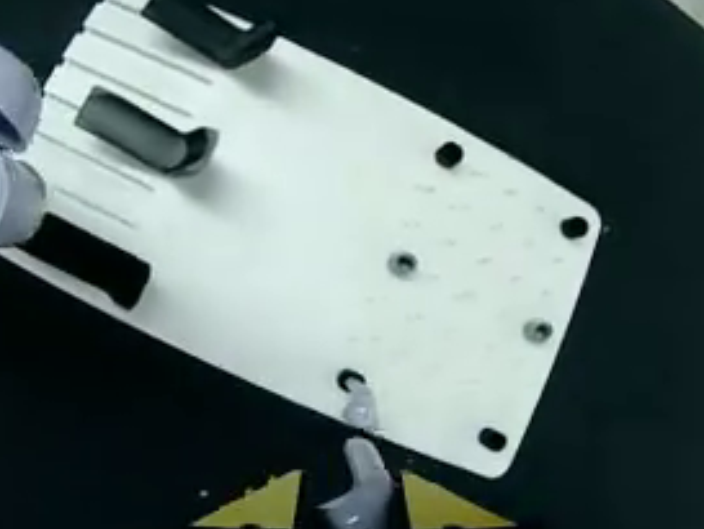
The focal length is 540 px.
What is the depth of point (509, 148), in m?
0.287
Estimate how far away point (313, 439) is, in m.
0.257
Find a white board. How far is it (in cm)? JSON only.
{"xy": [272, 249], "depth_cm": 25.0}
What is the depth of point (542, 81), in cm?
29.5
